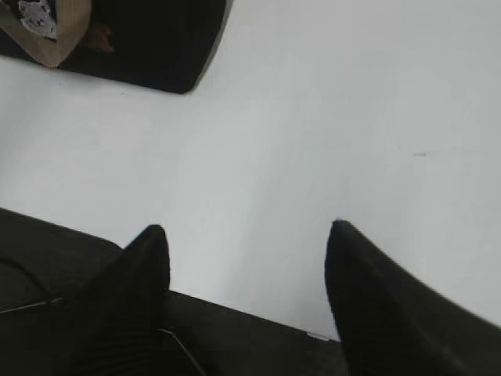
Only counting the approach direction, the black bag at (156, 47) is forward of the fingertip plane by 26.1 cm.
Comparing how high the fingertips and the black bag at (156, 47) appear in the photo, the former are lower.
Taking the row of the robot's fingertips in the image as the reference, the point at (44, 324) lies below it.
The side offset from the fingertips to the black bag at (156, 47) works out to 7.6 cm left.
